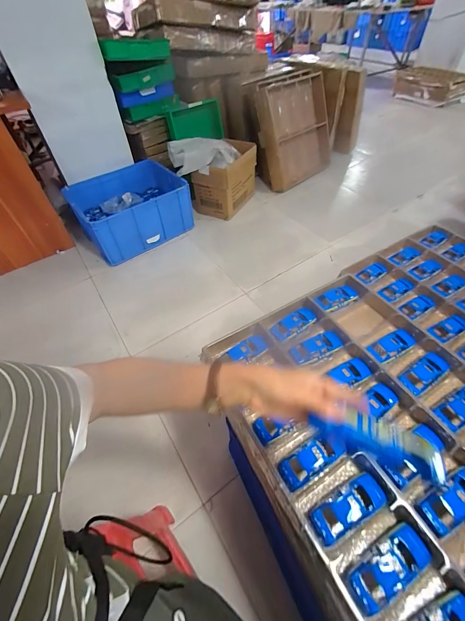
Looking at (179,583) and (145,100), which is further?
(145,100)

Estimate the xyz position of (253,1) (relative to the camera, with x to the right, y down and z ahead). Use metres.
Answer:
(0.124, -1.760, 1.432)

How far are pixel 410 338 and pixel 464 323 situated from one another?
19.3 cm

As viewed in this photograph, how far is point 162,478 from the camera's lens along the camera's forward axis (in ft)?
3.045

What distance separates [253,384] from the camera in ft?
1.101

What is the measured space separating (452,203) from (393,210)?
0.336 metres

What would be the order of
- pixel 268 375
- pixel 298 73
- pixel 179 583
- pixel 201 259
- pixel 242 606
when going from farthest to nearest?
pixel 298 73 > pixel 201 259 > pixel 242 606 > pixel 179 583 > pixel 268 375

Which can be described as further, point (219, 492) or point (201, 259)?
point (201, 259)

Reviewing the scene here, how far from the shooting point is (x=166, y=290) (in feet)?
4.889

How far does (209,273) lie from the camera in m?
1.504

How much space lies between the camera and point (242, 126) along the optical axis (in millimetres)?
1792

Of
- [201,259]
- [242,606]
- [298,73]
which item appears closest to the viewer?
[242,606]

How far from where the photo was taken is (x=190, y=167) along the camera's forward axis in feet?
4.876

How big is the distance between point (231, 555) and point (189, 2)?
2412 millimetres

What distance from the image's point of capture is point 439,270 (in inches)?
33.40

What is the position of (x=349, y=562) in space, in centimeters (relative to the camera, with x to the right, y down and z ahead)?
(17.5, 36.6, 44.9)

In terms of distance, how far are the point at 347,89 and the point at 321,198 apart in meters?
0.840

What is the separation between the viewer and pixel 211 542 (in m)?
0.847

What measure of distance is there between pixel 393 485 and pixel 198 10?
7.315ft

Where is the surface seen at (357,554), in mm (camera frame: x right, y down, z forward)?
(189, 358, 453)

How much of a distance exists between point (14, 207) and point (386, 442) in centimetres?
186.0

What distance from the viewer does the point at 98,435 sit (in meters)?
0.948

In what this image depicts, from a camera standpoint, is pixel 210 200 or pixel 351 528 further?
pixel 210 200
